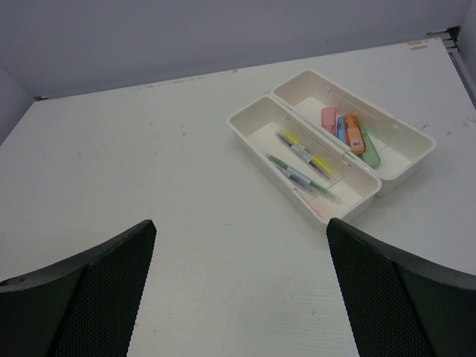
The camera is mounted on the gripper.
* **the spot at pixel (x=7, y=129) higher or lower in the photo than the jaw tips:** higher
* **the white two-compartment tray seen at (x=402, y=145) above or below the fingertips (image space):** above
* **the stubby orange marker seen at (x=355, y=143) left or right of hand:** right
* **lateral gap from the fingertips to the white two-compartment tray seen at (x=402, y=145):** 9.6in to the right
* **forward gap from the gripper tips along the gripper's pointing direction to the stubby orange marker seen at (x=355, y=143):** 10.3in
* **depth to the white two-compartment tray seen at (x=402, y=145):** 17.5in
